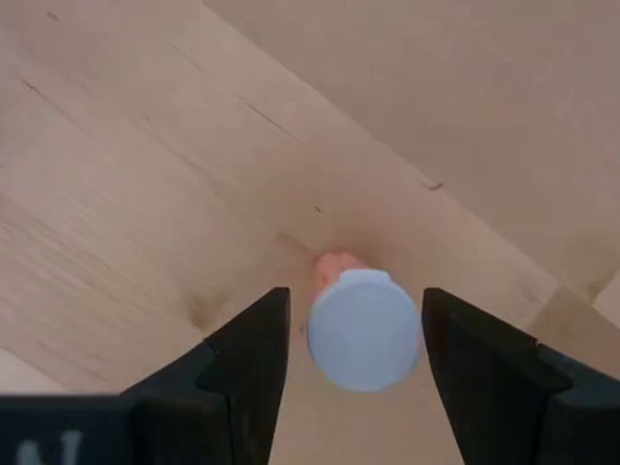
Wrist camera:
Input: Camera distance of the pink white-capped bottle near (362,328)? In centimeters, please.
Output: 9.5 centimeters.
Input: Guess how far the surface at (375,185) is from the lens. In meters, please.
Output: 0.150 meters.
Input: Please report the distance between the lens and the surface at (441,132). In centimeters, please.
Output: 14.8 centimeters.
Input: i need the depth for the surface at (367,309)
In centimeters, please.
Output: 9.6 centimeters.
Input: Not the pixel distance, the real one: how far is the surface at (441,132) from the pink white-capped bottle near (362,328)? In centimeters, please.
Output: 8.6 centimeters.
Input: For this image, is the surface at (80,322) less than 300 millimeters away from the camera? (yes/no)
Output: Yes.
